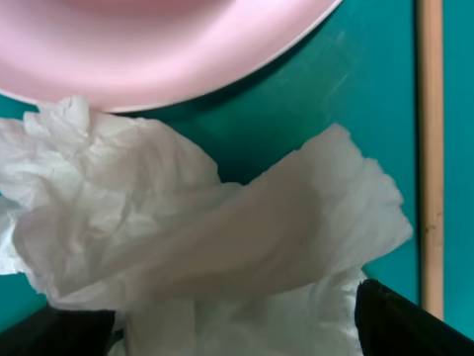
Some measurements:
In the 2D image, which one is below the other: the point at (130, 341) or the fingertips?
the point at (130, 341)
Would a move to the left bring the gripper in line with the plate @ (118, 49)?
yes
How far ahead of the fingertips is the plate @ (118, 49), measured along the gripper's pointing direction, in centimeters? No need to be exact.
4 cm
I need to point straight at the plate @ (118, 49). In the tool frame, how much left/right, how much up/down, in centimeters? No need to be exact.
4 cm to the left, 6 cm up
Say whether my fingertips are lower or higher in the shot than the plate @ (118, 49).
lower
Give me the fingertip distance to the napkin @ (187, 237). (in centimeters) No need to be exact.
3 cm
